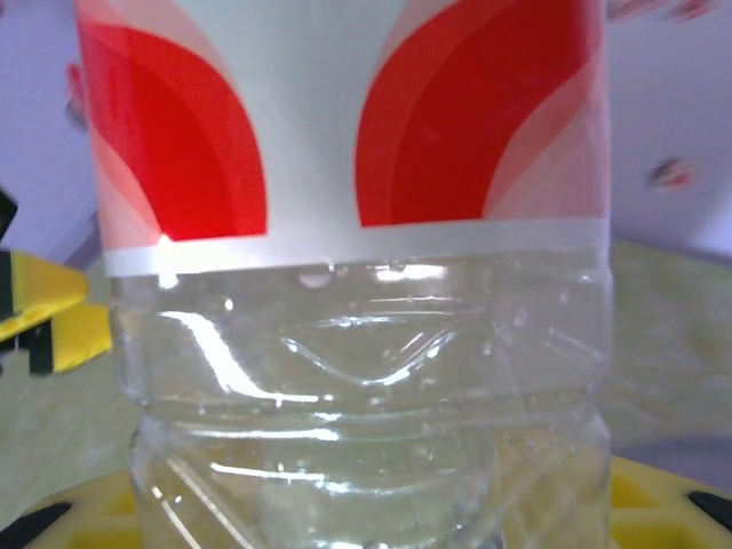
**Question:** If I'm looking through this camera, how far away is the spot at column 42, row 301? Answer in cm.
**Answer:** around 23.8 cm

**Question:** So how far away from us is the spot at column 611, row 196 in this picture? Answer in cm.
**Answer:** around 54.5 cm

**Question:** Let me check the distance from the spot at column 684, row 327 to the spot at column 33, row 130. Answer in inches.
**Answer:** around 34.3 in

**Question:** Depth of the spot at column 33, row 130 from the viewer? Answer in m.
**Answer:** around 0.620 m

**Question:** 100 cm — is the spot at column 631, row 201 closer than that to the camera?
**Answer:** yep

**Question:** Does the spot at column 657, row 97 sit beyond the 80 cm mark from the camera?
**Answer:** nope

